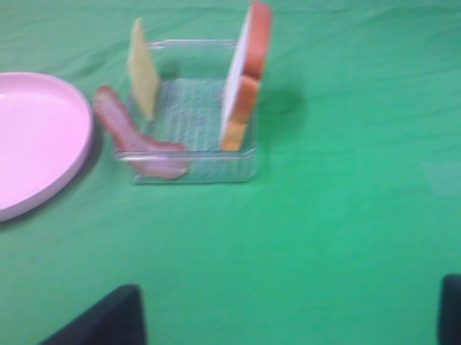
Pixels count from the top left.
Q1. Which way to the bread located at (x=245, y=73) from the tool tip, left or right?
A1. left

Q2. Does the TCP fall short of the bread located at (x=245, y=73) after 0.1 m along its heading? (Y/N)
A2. Y

